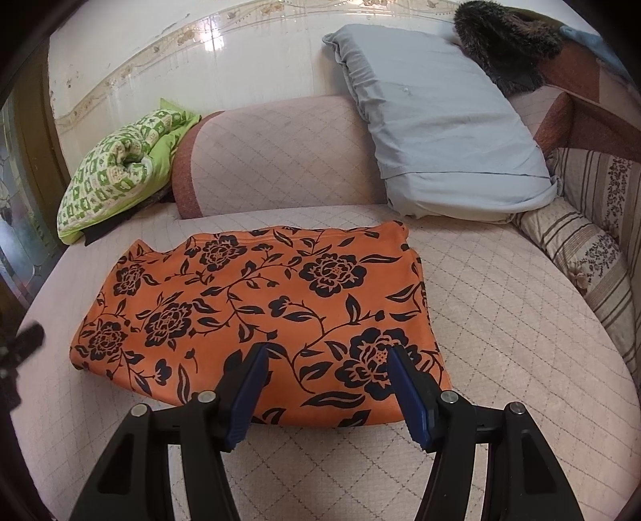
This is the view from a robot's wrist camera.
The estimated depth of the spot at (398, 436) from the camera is 0.177 m.
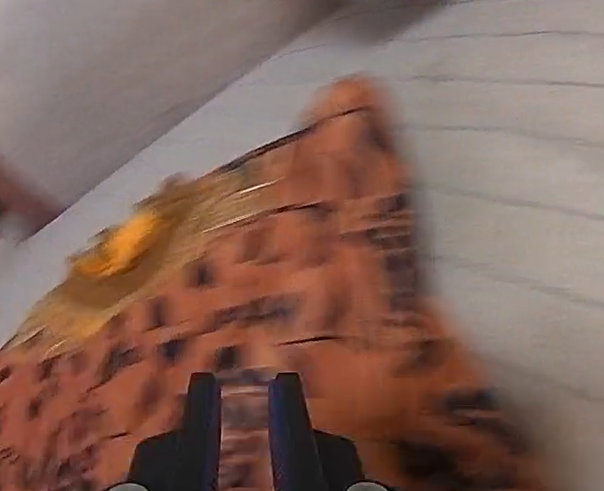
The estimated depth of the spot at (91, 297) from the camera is 0.394 m.
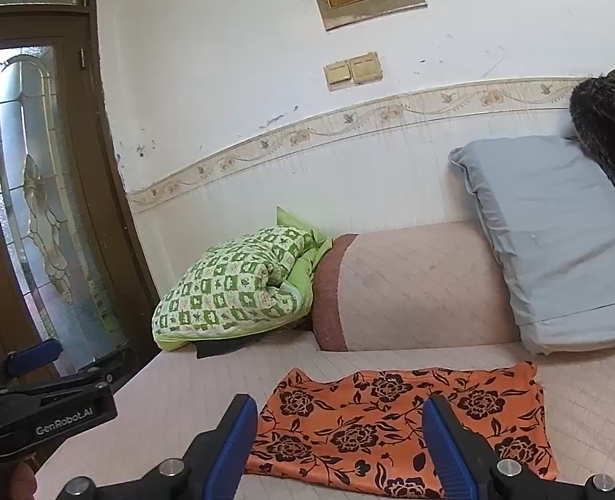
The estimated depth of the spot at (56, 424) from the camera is 0.125 m.
